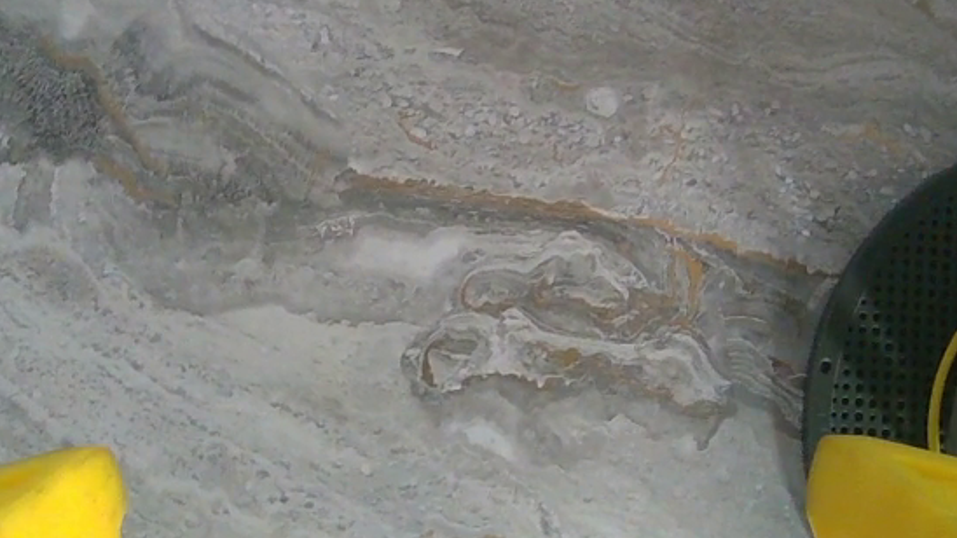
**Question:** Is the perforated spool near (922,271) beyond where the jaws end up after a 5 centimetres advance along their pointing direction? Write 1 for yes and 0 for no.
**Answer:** 1

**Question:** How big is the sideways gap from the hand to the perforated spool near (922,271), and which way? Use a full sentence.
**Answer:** The lateral move that lines the hand up with the perforated spool near (922,271) is 15.1 centimetres to the right.

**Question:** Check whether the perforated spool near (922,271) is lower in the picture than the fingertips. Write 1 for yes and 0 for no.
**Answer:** 0.

